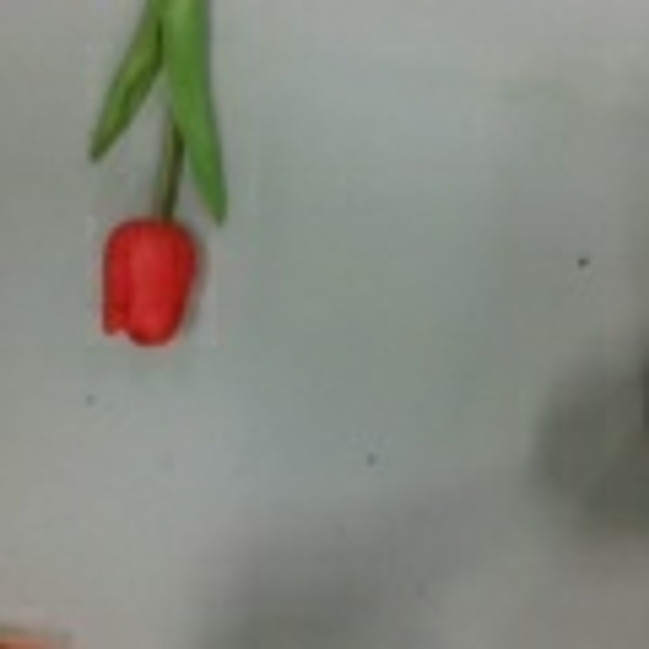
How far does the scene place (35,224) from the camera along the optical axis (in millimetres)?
323

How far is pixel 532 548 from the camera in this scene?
37.8cm

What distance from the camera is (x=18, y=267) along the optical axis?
328 millimetres

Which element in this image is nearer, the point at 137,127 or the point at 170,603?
the point at 137,127

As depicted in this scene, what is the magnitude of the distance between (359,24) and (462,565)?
0.24 meters

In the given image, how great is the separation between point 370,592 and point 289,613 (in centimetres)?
4.0

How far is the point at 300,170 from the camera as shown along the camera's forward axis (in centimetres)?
31.8

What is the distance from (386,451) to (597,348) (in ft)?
0.33

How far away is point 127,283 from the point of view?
0.30 meters

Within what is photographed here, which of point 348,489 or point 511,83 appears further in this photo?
point 348,489

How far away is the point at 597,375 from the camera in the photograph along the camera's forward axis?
0.35 metres

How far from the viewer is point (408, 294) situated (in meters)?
0.34

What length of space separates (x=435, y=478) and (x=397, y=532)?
0.03 metres

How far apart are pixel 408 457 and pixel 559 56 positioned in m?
0.17

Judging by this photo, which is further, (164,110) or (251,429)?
(251,429)

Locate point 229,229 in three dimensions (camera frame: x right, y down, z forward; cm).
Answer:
(-4.8, -4.8, 32.5)

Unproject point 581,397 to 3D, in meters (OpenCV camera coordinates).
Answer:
(0.099, 0.020, 0.352)

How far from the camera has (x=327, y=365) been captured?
0.34m

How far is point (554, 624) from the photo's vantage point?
392 mm

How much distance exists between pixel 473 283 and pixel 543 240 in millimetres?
32

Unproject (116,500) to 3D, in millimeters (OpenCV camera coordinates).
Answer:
(-104, 67, 364)
